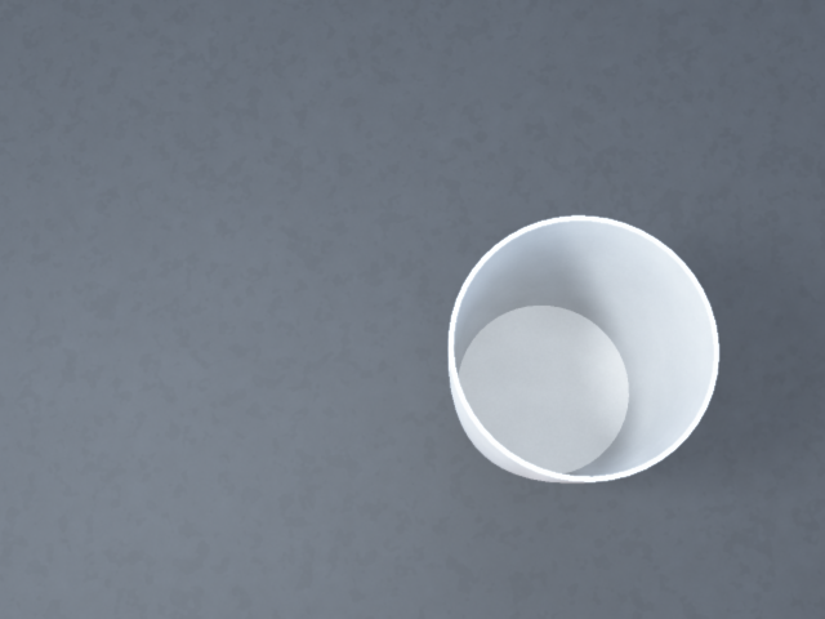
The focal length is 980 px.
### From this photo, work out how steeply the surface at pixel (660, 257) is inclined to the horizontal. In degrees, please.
Approximately 89 deg

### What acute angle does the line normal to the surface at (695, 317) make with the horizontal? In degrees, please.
Approximately 1 deg

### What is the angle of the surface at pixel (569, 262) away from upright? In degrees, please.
Approximately 2 deg

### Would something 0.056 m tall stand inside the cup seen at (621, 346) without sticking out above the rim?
Yes

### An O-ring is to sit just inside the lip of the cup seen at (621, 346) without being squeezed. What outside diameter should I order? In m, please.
Approximately 0.075 m

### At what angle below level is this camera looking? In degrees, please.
Approximately 79 deg

